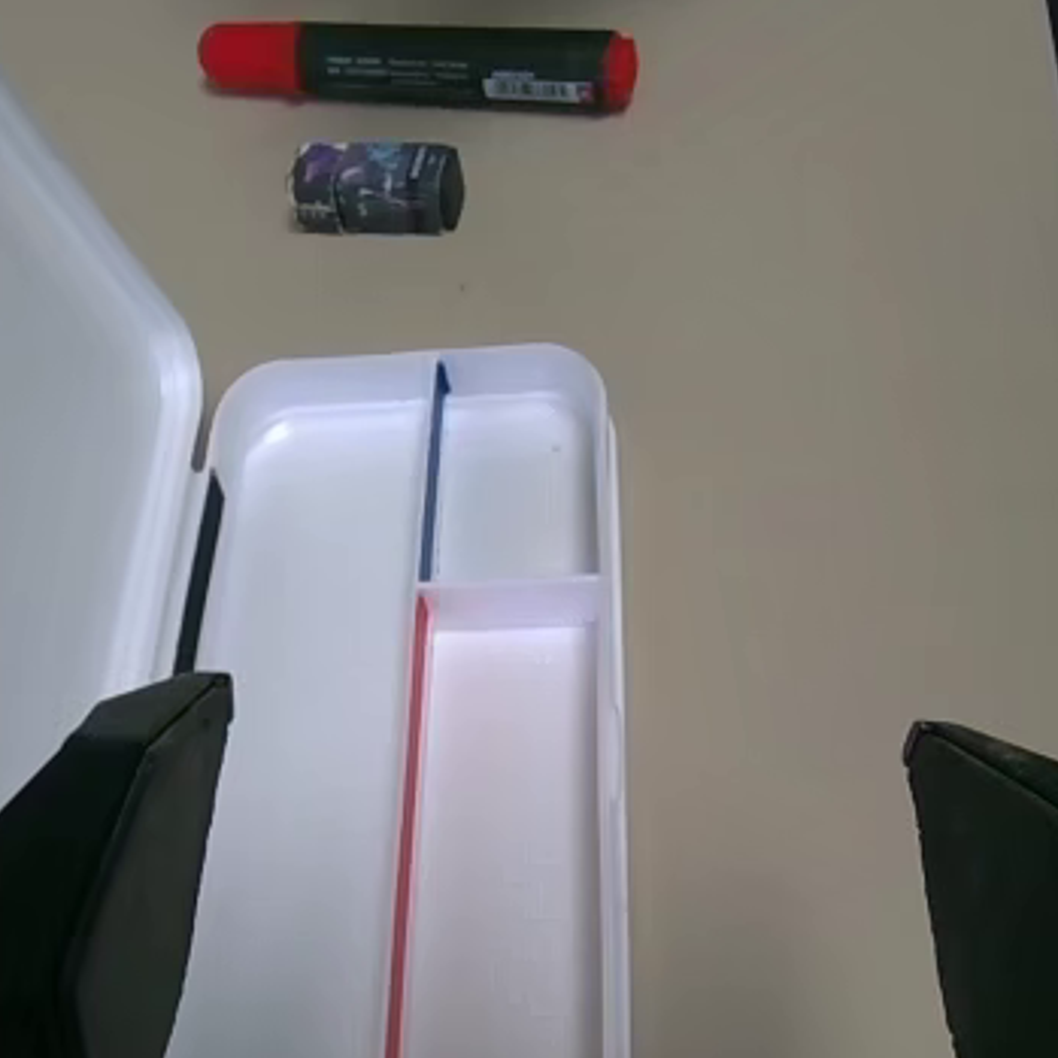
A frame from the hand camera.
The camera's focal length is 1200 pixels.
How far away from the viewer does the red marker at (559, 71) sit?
about 30.8cm

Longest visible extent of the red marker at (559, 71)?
about 12.1cm

